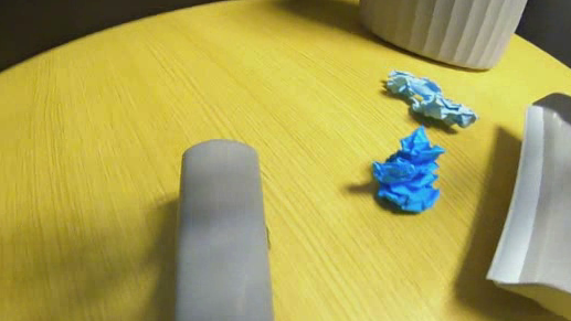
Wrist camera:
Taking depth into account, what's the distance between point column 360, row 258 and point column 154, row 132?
Going straight from point column 360, row 258 to point column 154, row 132 covers 0.164 m.
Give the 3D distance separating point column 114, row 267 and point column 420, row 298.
The segment joining point column 114, row 267 and point column 420, row 298 has a length of 0.159 m.
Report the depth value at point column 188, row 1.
The picture puts point column 188, row 1 at a depth of 0.430 m.
